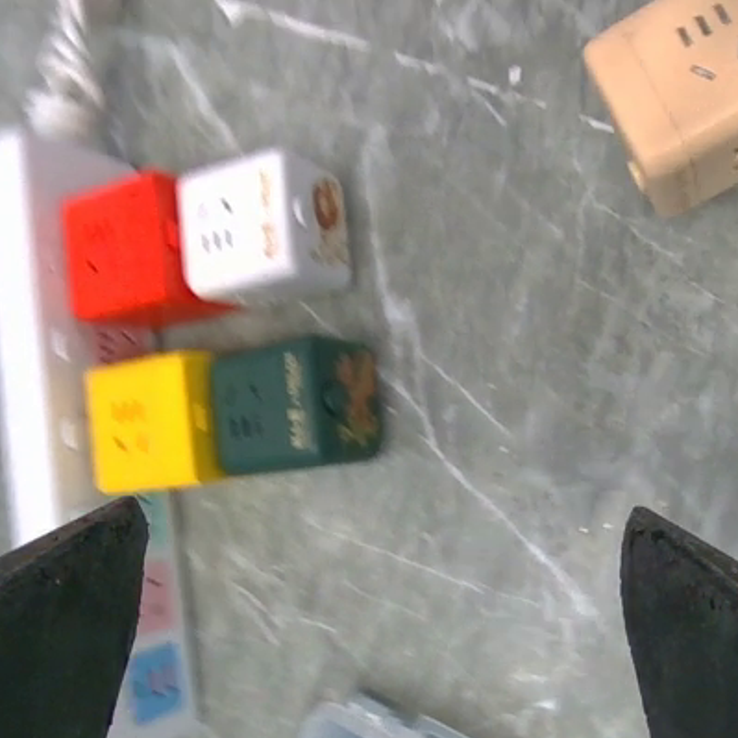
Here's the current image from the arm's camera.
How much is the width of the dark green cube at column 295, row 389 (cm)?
around 7.6 cm
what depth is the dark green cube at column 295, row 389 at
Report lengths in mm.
around 336 mm
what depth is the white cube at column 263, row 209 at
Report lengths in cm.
around 34.2 cm
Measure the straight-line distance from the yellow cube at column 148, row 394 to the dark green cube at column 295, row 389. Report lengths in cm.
around 7.1 cm
